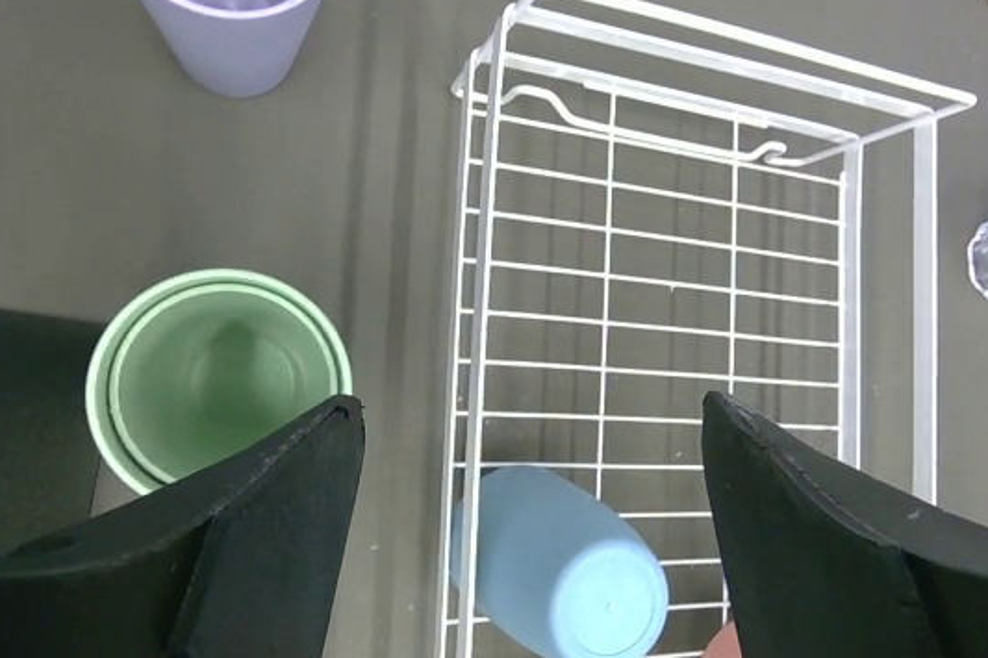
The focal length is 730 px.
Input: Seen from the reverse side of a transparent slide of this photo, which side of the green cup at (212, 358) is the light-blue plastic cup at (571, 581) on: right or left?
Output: left
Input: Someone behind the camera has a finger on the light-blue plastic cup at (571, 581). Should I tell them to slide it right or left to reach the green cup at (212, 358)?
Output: left
